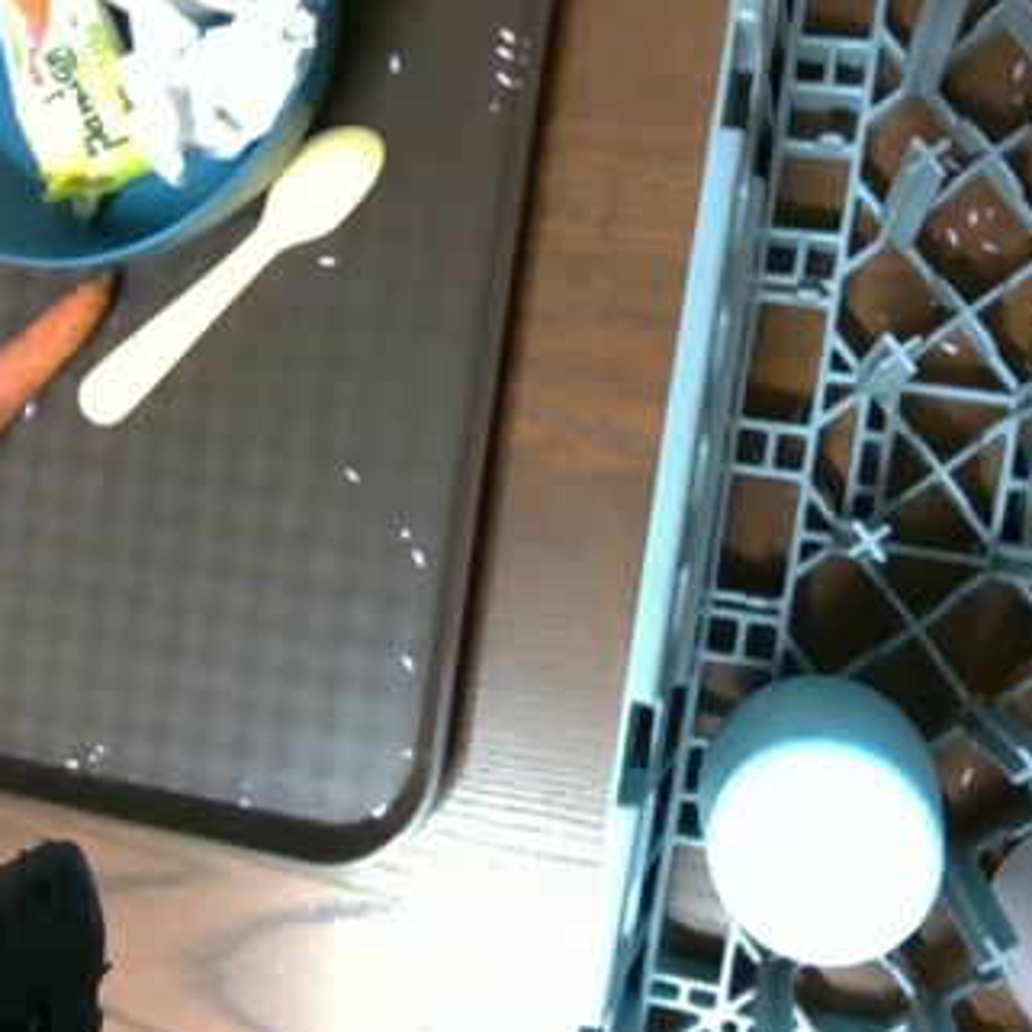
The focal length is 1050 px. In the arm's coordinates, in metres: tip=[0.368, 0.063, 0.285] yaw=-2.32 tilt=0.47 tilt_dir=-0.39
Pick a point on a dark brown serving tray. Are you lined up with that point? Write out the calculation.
Dark brown serving tray: at (207, 522)
Spot straight below the gripper: (722, 654)
Error right in the image ~ -0.206 m
Error up in the image ~ 0.046 m
Image right, in the arm's axes = (cos(yaw), sin(yaw)) = (cos(-2.32), sin(-2.32)) = (-0.681, -0.732)
Image up, in the arm's axes = (-sin(yaw), cos(yaw)) = (0.732, -0.681)
Move = error right * image right + error up * image up = -0.206 * (-0.681, -0.732) + 0.046 * (0.732, -0.681) = (0.174, 0.119) m
Target = tip + move = (0.368, 0.063) + (0.174, 0.119) = (0.542, 0.182) m
Distance to move = sqrt(0.174**2 + 0.119**2) = 0.211 m
Lined up (within 0.02 m)? 0.211 >= 0.02, so no
